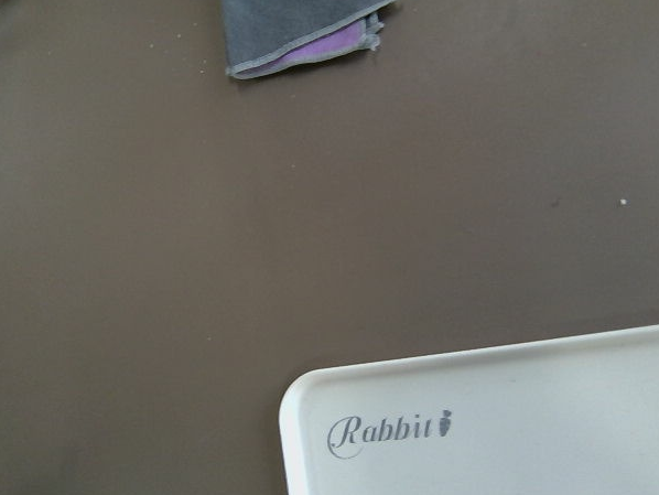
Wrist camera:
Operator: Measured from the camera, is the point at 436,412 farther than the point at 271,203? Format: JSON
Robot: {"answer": false}
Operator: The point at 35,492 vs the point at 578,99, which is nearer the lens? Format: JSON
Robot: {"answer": "point at 578,99"}
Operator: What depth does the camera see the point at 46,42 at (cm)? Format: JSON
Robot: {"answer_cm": 46.7}
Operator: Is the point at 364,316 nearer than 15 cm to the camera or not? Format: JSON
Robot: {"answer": false}
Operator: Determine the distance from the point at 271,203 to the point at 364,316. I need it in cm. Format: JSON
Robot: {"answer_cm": 11.0}
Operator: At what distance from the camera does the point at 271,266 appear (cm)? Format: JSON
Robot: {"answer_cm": 38.0}
